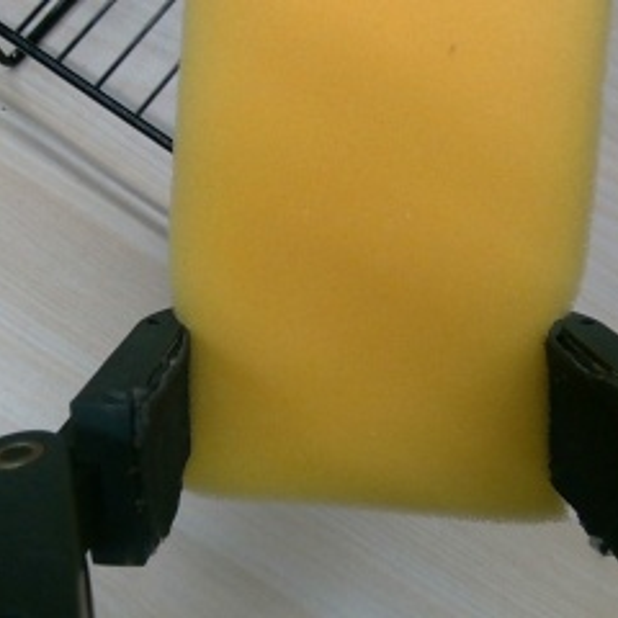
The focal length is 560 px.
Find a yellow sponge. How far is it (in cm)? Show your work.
Location: (387, 137)
Edges: (173, 235), (579, 261)
Size in the image = √((579 − 173)² + (261 − 235)²) = 407 px
True size ≈ 6.7 cm
Depth = focal length × true size ÷ size in the image = 560 × 6.7 ÷ 407 = 9.2 cm
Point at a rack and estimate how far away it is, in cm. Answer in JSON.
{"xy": [106, 42], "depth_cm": 23.6}
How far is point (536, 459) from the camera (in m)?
0.093
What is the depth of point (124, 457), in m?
0.069
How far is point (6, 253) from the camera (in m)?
0.218
